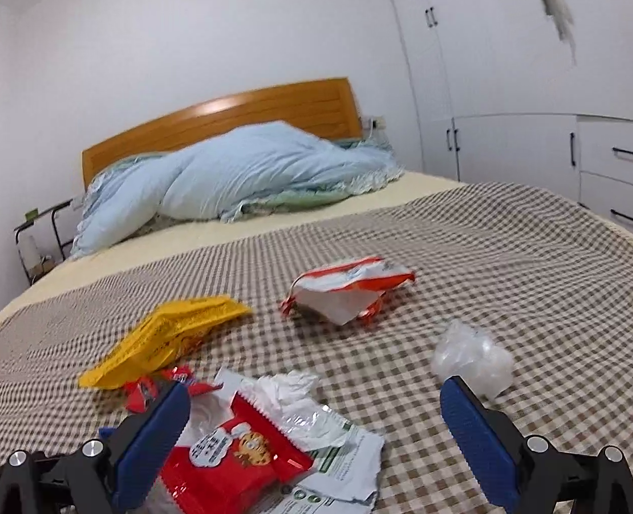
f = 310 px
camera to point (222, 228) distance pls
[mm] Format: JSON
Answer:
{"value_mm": 899}
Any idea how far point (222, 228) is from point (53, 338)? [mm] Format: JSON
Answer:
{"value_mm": 577}
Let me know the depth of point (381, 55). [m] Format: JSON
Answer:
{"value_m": 1.718}
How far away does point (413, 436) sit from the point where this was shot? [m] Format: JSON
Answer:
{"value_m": 0.174}
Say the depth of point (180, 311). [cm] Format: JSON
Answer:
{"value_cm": 31.8}
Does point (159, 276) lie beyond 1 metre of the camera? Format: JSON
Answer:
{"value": false}
